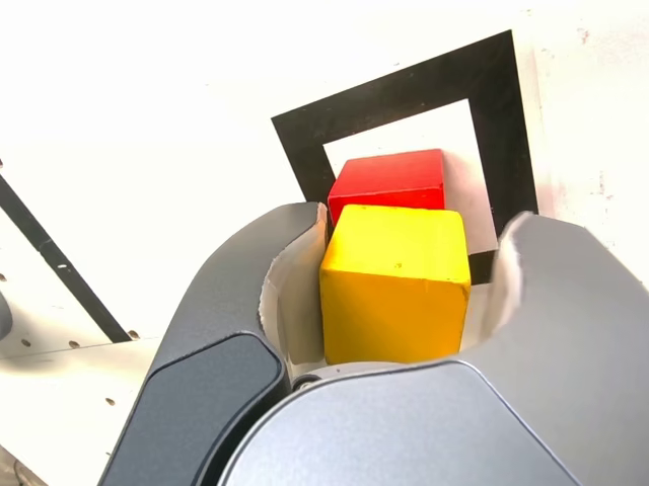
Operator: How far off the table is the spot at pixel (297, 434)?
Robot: 5.3 in
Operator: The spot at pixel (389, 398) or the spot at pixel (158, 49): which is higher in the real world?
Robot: the spot at pixel (389, 398)
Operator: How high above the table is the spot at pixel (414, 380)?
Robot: 4.9 in
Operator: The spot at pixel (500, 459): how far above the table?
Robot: 5.3 in
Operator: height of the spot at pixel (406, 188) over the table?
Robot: 1.5 in
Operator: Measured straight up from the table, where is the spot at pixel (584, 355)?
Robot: 4.5 in
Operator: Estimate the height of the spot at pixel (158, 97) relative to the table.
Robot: 0.0 in
